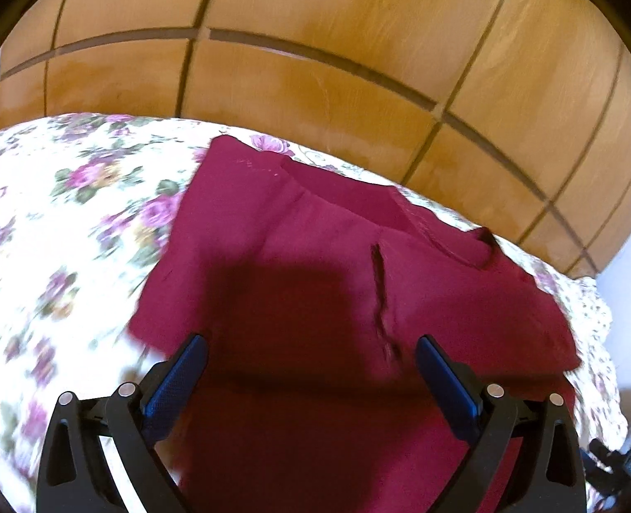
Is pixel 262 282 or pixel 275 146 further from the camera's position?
pixel 275 146

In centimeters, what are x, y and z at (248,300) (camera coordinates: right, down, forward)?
(-3.6, 2.4, 13.1)

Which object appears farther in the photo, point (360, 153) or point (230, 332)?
point (360, 153)

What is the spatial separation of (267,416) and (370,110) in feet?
1.28

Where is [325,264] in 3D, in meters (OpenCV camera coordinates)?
(0.007, 0.005, 0.159)

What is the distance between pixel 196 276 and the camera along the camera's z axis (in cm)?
12.5

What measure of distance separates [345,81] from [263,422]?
39.3 centimetres

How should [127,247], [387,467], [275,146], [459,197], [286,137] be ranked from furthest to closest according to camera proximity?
1. [459,197]
2. [286,137]
3. [275,146]
4. [127,247]
5. [387,467]

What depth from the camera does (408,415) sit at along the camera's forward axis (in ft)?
0.37

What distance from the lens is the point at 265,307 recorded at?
132mm

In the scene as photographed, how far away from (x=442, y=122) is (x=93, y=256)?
0.46 meters

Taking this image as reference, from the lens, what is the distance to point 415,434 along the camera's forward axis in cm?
10.4

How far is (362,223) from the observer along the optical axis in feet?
0.61

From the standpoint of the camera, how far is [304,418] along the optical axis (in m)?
0.10

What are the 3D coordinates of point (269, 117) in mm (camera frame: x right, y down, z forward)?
(-69, -214, 342)

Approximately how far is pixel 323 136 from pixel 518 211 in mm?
458

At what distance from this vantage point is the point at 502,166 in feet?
1.19

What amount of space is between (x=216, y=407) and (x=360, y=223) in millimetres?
153

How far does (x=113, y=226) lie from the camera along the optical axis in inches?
5.31

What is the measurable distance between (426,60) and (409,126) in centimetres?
11.7

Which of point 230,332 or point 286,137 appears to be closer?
point 230,332

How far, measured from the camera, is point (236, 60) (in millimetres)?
274

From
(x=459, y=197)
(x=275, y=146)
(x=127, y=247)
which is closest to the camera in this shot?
(x=127, y=247)
